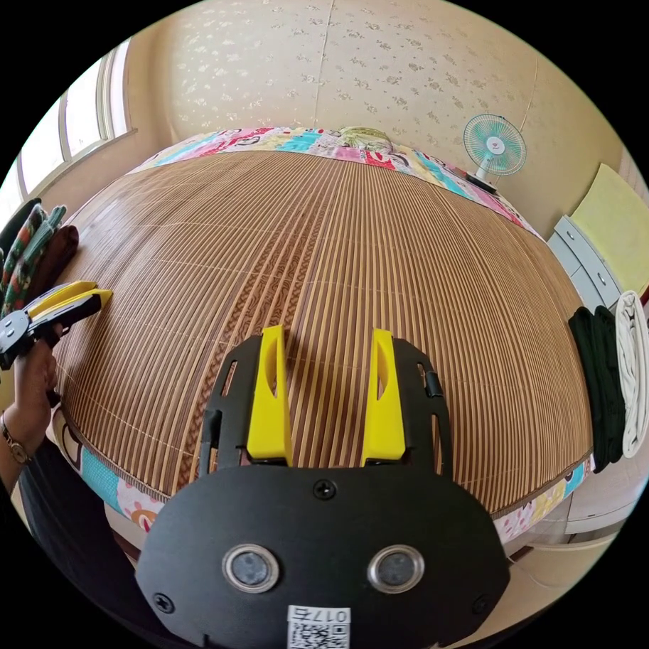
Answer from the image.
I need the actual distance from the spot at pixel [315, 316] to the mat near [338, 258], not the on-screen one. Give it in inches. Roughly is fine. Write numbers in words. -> three inches
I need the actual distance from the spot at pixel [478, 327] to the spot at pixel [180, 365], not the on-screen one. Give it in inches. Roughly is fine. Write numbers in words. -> twelve inches
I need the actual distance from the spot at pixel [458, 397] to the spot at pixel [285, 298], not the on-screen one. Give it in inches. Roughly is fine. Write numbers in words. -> seven inches
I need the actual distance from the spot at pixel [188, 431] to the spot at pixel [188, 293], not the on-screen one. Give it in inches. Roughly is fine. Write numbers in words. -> five inches
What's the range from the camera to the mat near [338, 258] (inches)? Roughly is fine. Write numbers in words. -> eight inches
